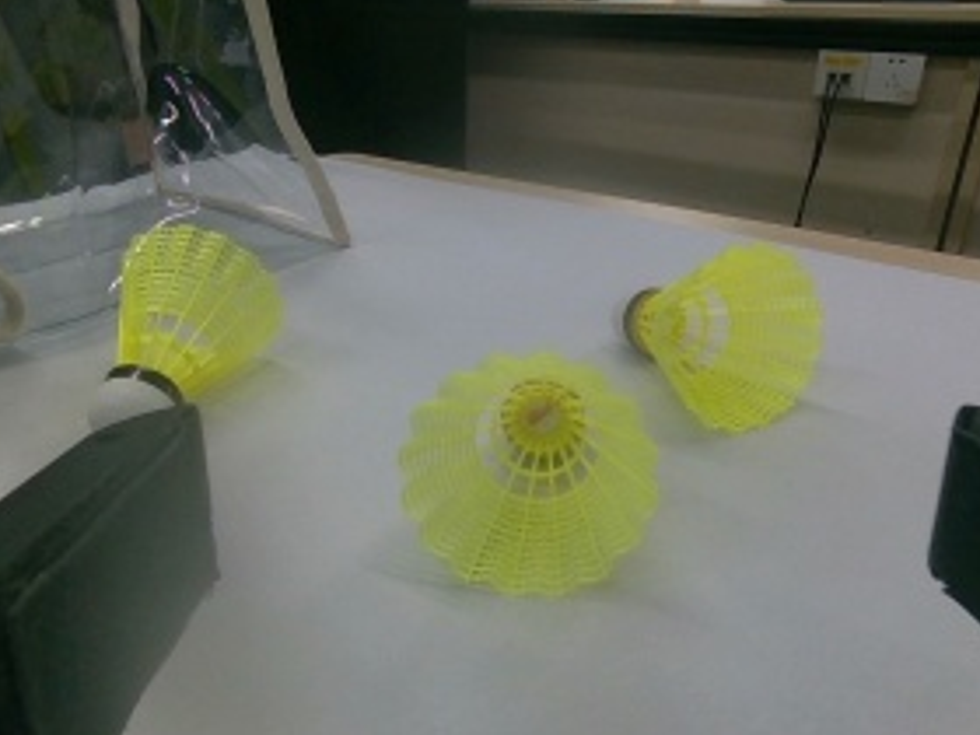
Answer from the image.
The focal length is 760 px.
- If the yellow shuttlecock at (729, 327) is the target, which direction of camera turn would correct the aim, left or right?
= right
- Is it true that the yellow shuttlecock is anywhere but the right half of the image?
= no
